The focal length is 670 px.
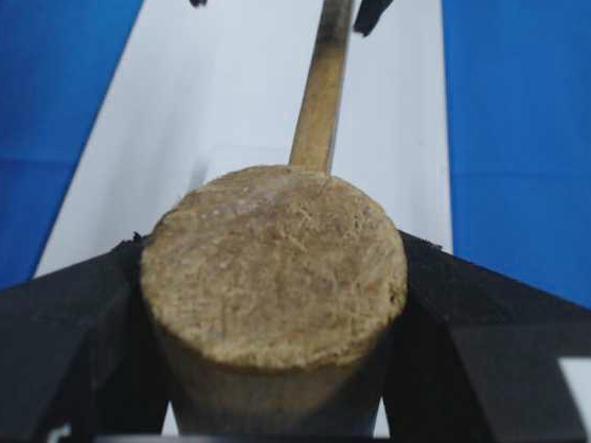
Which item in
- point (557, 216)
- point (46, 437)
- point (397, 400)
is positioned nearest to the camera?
point (46, 437)

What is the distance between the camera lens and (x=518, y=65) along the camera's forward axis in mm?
460

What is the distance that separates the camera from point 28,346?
0.090 metres

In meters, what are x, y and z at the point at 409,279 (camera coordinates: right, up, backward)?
(0.020, -0.010, -0.117)

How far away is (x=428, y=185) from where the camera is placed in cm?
39.2

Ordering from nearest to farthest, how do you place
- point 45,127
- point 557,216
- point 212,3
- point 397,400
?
point 397,400 < point 557,216 < point 45,127 < point 212,3

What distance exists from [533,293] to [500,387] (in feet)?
0.079

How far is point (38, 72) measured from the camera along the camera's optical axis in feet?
1.560

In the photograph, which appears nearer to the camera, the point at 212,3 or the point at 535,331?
the point at 535,331

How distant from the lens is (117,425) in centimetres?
11.6

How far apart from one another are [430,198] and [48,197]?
228 mm

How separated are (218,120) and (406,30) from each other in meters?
0.153

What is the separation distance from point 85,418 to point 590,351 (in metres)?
0.069

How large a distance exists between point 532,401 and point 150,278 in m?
0.057

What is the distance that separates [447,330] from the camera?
0.096 metres

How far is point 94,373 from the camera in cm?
9.6

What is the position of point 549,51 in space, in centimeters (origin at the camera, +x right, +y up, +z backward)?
(17.5, 11.7, -46.7)

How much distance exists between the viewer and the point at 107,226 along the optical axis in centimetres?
38.4

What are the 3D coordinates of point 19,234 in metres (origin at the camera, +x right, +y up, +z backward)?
(-0.162, -0.008, -0.389)

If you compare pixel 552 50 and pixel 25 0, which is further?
pixel 25 0

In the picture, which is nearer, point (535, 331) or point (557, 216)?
point (535, 331)

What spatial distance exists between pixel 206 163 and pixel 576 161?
22.3 cm

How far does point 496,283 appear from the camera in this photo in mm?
111
